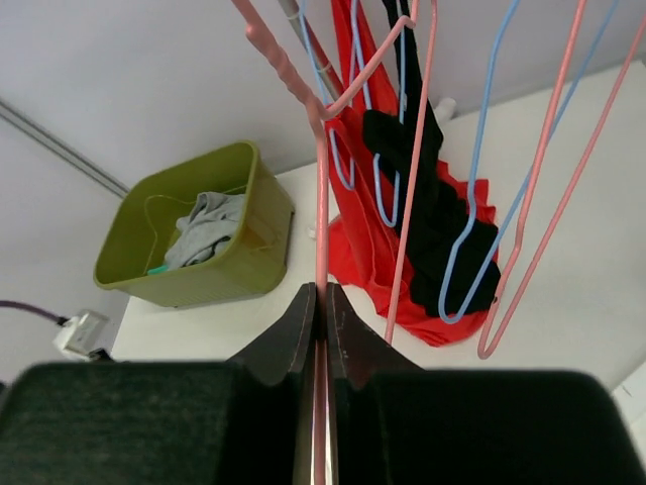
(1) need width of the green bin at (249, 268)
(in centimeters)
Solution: 42cm.
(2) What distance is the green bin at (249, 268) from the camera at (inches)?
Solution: 27in.
